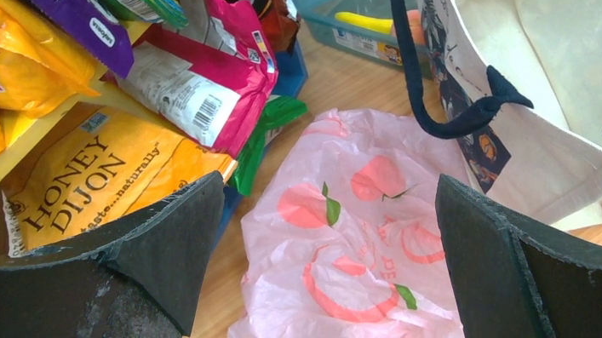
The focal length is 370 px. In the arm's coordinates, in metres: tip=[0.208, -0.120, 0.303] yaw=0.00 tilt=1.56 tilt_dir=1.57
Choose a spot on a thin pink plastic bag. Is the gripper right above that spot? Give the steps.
Thin pink plastic bag: pixel (346, 277)
Where the gripper would land: (370, 289)
Error right in the picture ≈ -0.016 m
Error up in the picture ≈ 0.009 m
Picture right, in the arm's axes = (cos(yaw), sin(yaw)) = (cos(0.00), sin(0.00)) = (1.000, 0.000)
Picture up, in the arm's axes = (-sin(yaw), cos(yaw)) = (0.000, 1.000)
Move = error right × picture right + error up × picture up = -0.016 × (1.000, 0.000) + 0.009 × (0.000, 1.000) = (-0.016, 0.009) m
Goal = tip + move = (0.208, -0.120) + (-0.016, 0.009) = (0.192, -0.111) m
Distance to move = √((-0.016)² + 0.009²) = 0.018 m
Lined up (within 0.02 m)? 0.018 < 0.02, so yes
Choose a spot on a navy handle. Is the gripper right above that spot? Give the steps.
Navy handle: pixel (474, 118)
Where the gripper would land: (370, 289)
Error right in the picture ≈ 0.083 m
Error up in the picture ≈ 0.080 m
Picture right, in the arm's axes = (cos(yaw), sin(yaw)) = (cos(0.00), sin(0.00)) = (1.000, 0.000)
Picture up, in the arm's axes = (-sin(yaw), cos(yaw)) = (0.000, 1.000)
Move = error right × picture right + error up × picture up = 0.083 × (1.000, 0.000) + 0.080 × (0.000, 1.000) = (0.083, 0.080) m
Goal = tip + move = (0.208, -0.120) + (0.083, 0.080) = (0.291, -0.040) m
Distance to move = √(0.083² + 0.080²) = 0.115 m
Lined up (within 0.02 m)? 0.115 ≥ 0.02, so no
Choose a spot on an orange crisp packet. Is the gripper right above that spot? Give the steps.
Orange crisp packet: pixel (111, 161)
Where the gripper would land: (370, 289)
Error right in the picture ≈ -0.216 m
Error up in the picture ≈ 0.104 m
Picture right, in the arm's axes = (cos(yaw), sin(yaw)) = (cos(0.00), sin(0.00)) = (1.000, 0.000)
Picture up, in the arm's axes = (-sin(yaw), cos(yaw)) = (0.000, 1.000)
Move = error right × picture right + error up × picture up = -0.216 × (1.000, 0.000) + 0.104 × (0.000, 1.000) = (-0.216, 0.104) m
Goal = tip + move = (0.208, -0.120) + (-0.216, 0.104) = (-0.008, -0.016) m
Distance to move = √((-0.216)² + 0.104²) = 0.240 m
Lined up (within 0.02 m)? 0.240 ≥ 0.02, so no
